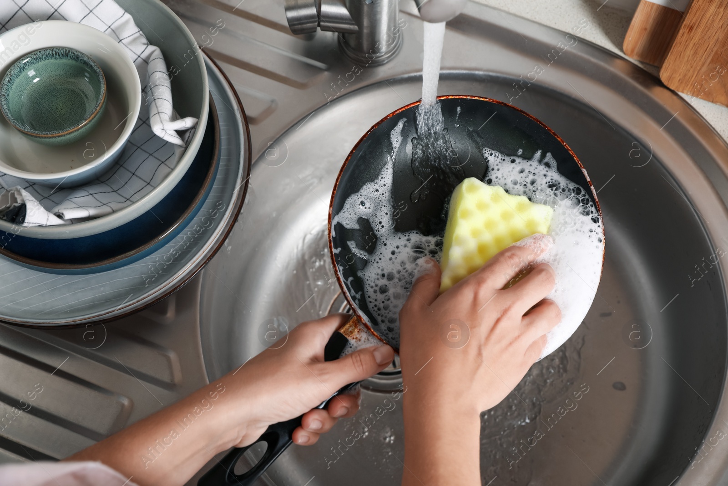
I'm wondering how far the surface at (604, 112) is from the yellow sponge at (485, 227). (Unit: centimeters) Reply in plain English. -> A string stretched from the yellow sponge at (485, 227) to the surface at (604, 112) would measure 17.6 centimeters.
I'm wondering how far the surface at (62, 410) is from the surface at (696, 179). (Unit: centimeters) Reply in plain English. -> A string stretched from the surface at (696, 179) to the surface at (62, 410) would measure 52.7 centimeters.
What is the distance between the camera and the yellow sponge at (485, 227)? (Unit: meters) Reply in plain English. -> Seen from the camera, the yellow sponge at (485, 227) lies at a depth of 0.443 meters.
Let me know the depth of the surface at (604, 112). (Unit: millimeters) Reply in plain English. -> The distance between the lens and the surface at (604, 112) is 532 millimeters.
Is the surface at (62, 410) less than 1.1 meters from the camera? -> Yes
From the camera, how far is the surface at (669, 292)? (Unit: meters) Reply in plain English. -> From the viewpoint of this photo, the surface at (669, 292) is 0.537 meters away.
